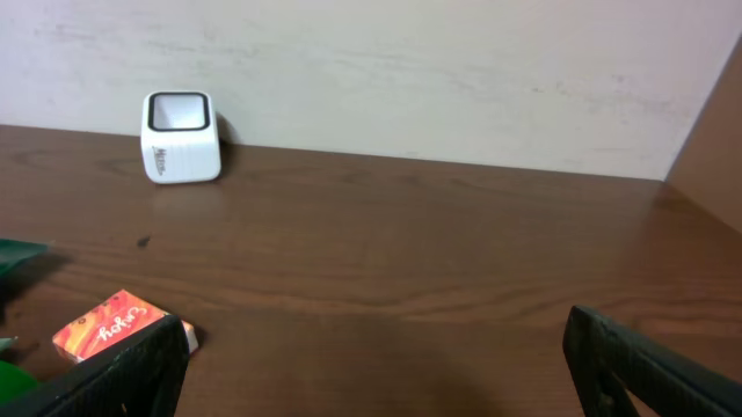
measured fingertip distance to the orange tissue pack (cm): 24
